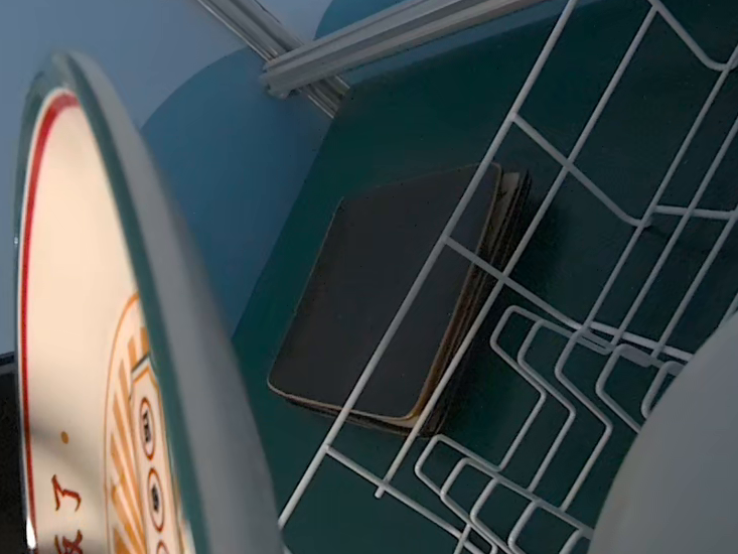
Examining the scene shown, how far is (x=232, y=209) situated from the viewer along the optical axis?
873 mm

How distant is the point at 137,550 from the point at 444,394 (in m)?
0.369

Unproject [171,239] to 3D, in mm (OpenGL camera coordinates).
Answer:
(-24, 4, -79)

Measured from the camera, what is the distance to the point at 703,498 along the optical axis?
0.185 meters

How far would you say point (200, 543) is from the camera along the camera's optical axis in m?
0.063

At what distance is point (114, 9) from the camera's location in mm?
784

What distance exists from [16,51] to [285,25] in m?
0.329

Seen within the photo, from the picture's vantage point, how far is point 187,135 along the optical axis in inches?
33.11

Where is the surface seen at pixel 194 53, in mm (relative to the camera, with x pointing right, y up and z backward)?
(-224, 260, -846)

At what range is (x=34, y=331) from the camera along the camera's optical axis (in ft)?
0.602

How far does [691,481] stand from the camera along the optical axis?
0.188 m

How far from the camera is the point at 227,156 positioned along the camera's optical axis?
34.23 inches

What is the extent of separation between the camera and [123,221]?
0.266 feet

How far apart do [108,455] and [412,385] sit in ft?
1.145

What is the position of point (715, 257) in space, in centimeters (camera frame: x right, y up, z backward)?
(18.8, 0.8, -40.8)

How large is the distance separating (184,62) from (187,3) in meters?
0.066
